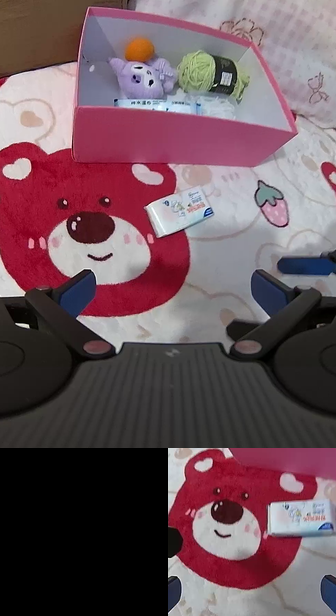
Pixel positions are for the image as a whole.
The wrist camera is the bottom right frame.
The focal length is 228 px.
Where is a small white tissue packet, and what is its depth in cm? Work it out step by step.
Position in the image: (304, 517)
Opposite edges: (302, 500), (304, 537)
Span in pixels = sqrt((304 - 302)^2 + (537 - 500)^2) = 37 px
Real span: about 4.7 cm
Depth = focal length * real span / span in pixels = 228 * 4.7 / 37 = 29.0 cm
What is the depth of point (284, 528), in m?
0.280
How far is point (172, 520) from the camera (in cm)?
36.2
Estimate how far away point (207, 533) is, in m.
0.329
